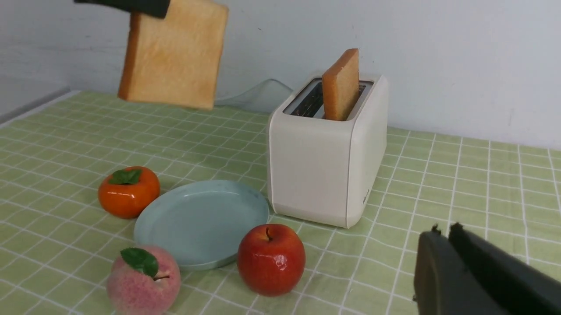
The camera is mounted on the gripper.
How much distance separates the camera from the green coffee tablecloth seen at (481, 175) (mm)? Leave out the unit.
646
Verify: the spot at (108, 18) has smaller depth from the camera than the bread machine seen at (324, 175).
No
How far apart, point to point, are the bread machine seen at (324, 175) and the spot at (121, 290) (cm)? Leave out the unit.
25.5
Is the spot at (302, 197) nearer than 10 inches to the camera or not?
No
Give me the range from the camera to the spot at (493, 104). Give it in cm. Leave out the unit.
70.1
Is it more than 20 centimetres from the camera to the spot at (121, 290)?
Yes
